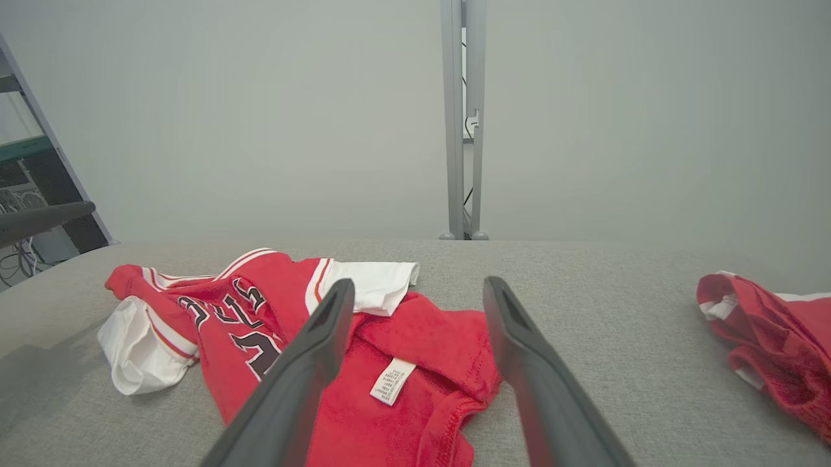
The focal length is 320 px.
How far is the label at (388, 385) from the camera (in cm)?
19.7
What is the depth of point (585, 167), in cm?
61.9
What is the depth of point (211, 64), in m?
0.62
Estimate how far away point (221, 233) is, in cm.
81.7
